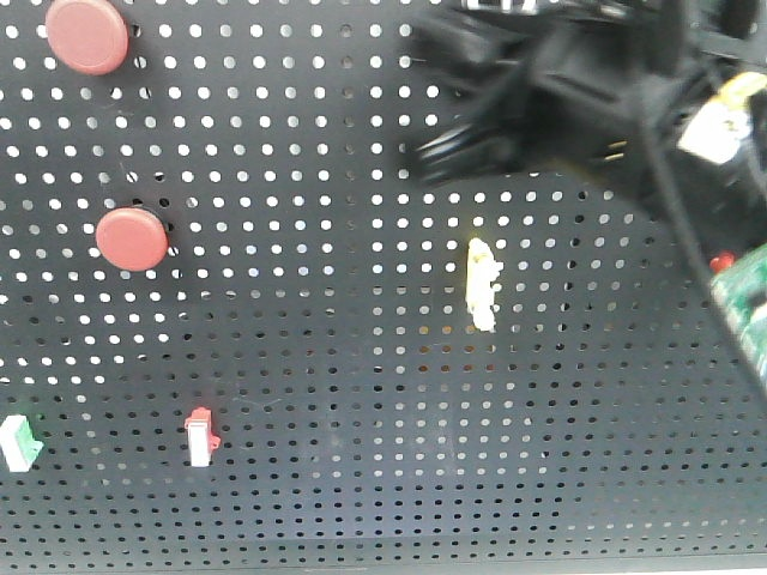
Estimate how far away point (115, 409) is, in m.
0.42
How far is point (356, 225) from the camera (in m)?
0.37
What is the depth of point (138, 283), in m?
0.38
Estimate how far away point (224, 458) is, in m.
0.45
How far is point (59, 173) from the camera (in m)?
0.34
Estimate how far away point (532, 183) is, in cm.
35.8
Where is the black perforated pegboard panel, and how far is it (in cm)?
(243, 324), 39.1 cm
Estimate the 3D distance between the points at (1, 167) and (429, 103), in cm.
24.8
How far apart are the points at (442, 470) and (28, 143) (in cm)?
35.4
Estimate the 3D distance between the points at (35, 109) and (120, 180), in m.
0.06
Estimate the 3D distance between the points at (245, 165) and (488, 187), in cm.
14.5
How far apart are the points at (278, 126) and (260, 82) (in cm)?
2.5
